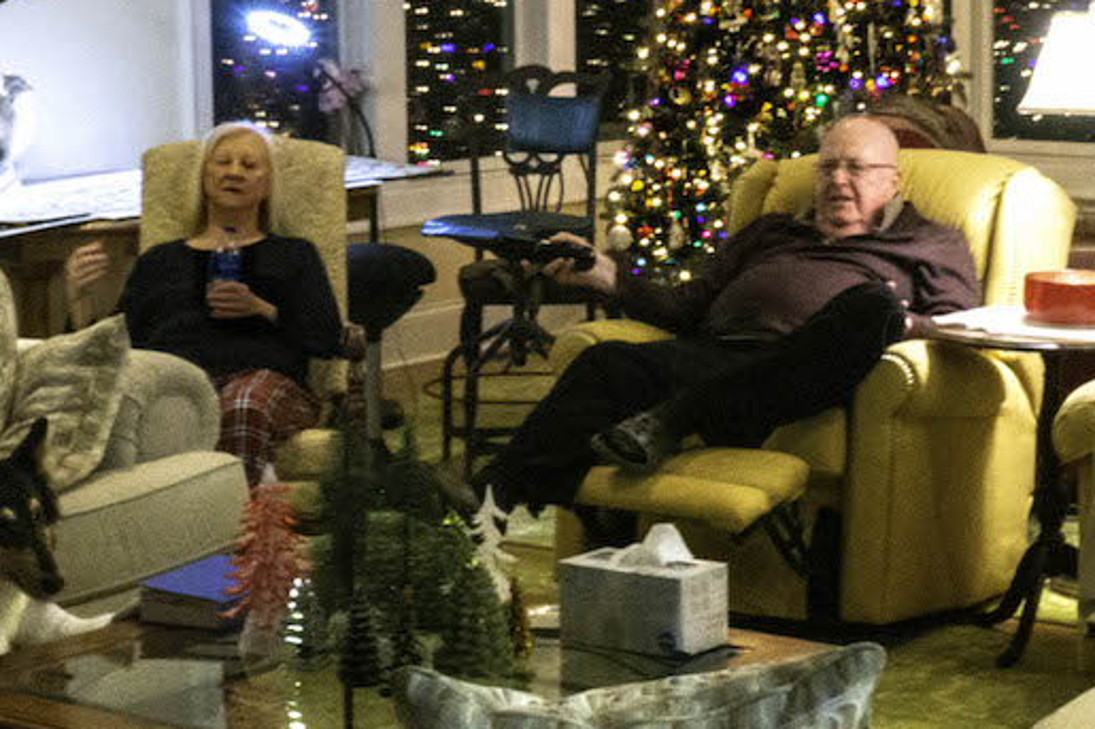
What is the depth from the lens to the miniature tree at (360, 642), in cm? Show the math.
Edge pixels: (357, 597), (362, 687)
True size across the line of sight ~ 13.2 cm
Size in the image = sqrt((362 - 357)**2 + (687 - 597)**2) = 90 px
Focal length ~ 2880 px
Depth = focal length * true size / size in the image = 2880 * 13.2 / 90 = 422.4 cm
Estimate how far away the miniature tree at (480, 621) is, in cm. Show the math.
Edge pixels: (473, 559), (473, 680)
True size across the line of sight ~ 17.9 cm
Size in the image = 680 - 559 = 121 px
Depth = focal length * true size / size in the image = 2880 * 17.9 / 121 = 426.0 cm
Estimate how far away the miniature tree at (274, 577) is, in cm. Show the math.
Edge pixels: (271, 475), (244, 657)
True size across the line of sight ~ 27.0 cm
Size in the image = sqrt((271 - 244)**2 + (657 - 475)**2) = 184 px
Depth = focal length * true size / size in the image = 2880 * 27.0 / 184 = 422.6 cm
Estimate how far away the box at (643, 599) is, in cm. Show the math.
Edge pixels: (558, 591), (728, 591)
True size across the line of sight ~ 26.2 cm
Size in the image = 728 - 558 = 170 px
Depth = focal length * true size / size in the image = 2880 * 26.2 / 170 = 443.9 cm
